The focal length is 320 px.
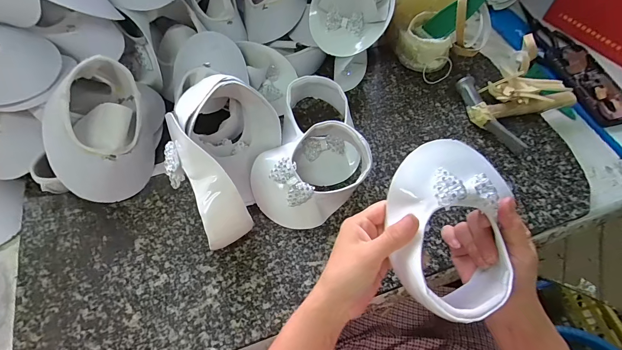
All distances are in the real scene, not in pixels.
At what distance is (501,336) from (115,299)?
39.0 centimetres

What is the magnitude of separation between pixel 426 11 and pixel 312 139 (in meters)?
0.29

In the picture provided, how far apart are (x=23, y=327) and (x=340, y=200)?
0.36 m

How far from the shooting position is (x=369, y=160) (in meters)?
0.38

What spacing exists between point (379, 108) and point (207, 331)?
1.246 ft

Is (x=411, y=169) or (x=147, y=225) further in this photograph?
(x=147, y=225)

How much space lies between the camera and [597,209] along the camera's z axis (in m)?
0.44

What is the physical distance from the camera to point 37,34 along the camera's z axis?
0.37m

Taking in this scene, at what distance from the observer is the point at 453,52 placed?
21.89 inches

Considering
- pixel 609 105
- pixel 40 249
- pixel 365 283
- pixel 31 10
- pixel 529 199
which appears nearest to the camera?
pixel 365 283

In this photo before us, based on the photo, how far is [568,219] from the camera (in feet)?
1.38

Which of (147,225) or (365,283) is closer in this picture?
(365,283)

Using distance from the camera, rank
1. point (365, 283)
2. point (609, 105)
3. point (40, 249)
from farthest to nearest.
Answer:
point (609, 105), point (40, 249), point (365, 283)

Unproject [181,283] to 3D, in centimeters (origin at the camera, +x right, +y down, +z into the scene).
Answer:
(-14.4, 12.1, 35.9)

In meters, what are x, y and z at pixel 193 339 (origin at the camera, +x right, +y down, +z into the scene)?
(-0.120, 0.169, 0.332)

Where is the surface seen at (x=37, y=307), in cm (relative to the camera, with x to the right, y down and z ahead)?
(-28.7, 13.9, 34.0)

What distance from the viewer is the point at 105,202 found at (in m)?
0.39

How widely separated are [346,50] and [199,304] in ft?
1.26

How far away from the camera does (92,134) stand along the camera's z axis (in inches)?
14.55

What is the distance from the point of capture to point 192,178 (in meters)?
0.33

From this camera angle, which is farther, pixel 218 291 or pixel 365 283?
pixel 218 291

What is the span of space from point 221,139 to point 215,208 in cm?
12.6

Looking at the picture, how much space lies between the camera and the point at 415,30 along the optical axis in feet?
1.76
